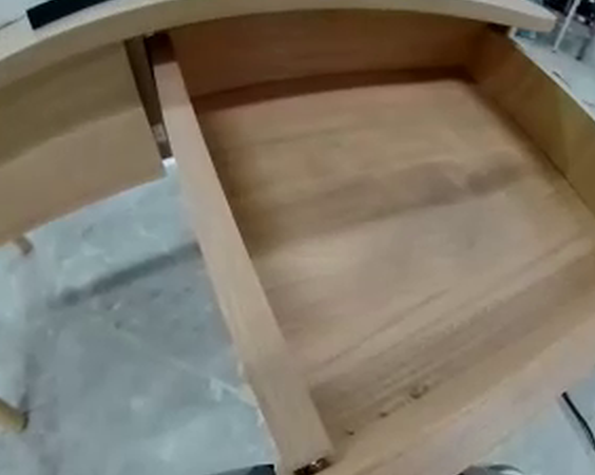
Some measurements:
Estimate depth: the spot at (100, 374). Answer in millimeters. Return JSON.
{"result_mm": 453}
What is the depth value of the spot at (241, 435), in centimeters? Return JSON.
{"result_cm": 39.1}
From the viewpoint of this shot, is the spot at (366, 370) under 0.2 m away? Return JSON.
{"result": true}
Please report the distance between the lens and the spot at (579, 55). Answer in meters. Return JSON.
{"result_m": 2.044}
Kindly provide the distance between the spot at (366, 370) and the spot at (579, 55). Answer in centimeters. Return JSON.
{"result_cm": 351.2}
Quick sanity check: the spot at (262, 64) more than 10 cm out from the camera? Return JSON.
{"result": true}
